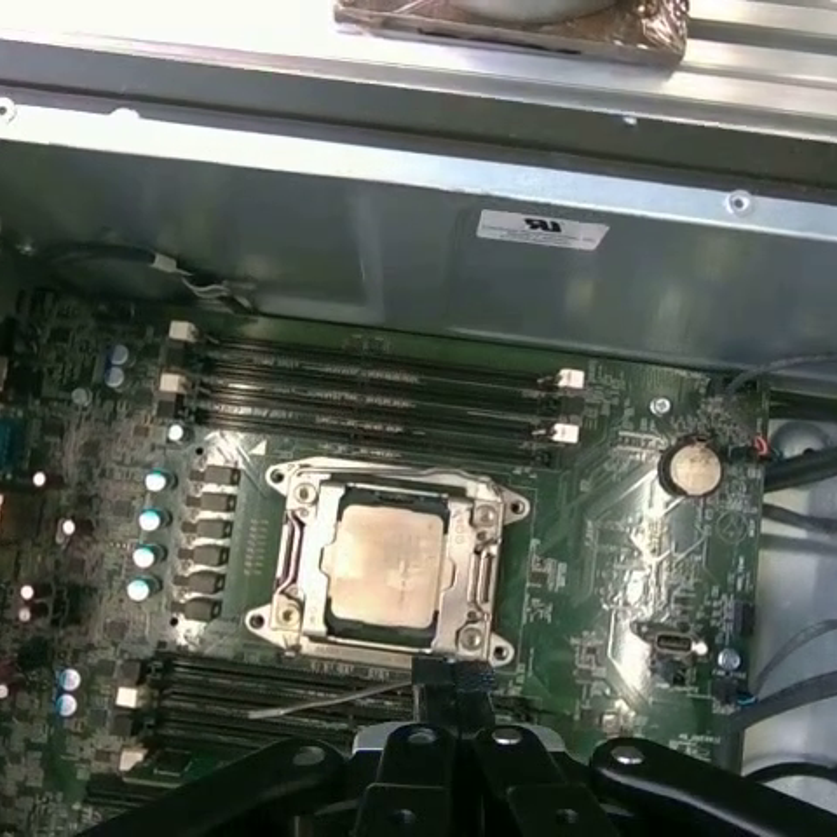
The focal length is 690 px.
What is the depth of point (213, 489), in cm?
27.3
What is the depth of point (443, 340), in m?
0.279
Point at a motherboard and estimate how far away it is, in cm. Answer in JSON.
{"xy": [281, 506], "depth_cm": 27.2}
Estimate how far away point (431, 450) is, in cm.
27.2
